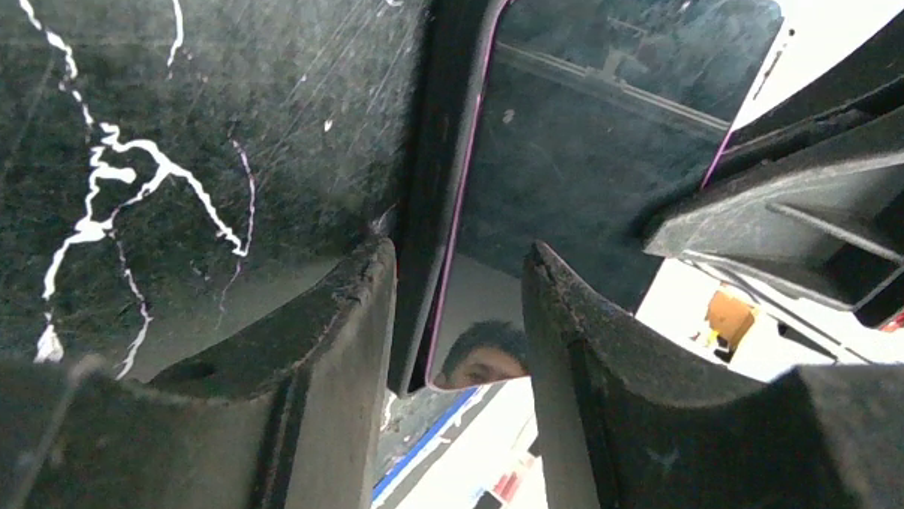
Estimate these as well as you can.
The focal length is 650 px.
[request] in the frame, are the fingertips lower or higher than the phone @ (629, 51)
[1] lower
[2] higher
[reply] [1] lower
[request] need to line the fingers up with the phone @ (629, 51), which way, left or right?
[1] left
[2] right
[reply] [2] right
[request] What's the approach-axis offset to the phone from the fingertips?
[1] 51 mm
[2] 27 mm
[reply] [2] 27 mm
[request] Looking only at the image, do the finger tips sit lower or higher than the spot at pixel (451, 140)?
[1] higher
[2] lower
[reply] [2] lower
